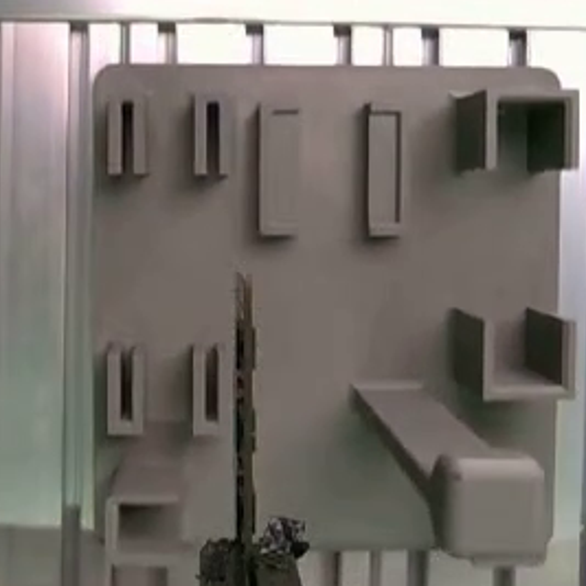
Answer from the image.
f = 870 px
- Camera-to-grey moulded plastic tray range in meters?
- 0.375 m
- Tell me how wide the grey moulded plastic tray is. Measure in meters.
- 0.197 m
